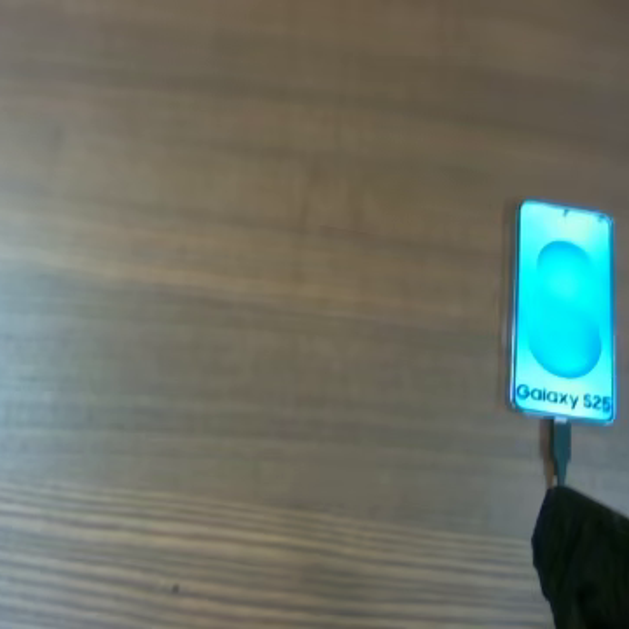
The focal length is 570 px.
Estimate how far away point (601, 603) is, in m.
0.080
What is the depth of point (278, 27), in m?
0.411
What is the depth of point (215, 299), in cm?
35.7
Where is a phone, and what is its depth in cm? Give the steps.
Pixel: (565, 352)
Opposite edges: (563, 207), (563, 418)
Span in the image = 418 - 207 = 211 px
Real span: about 14.7 cm
Depth = focal length * real span / span in the image = 570 * 14.7 / 211 = 39.7 cm
